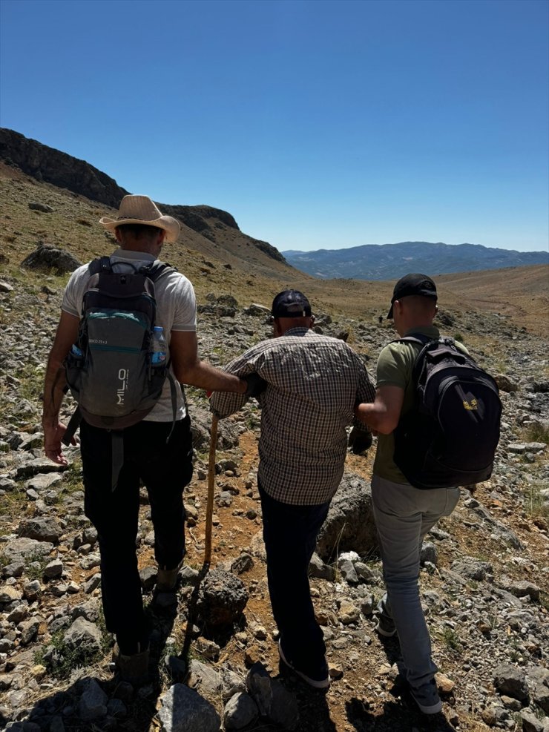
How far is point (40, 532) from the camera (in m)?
3.982
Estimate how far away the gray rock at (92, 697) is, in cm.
251.4
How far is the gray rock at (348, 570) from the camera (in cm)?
397.1
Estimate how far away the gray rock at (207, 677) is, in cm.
283.8
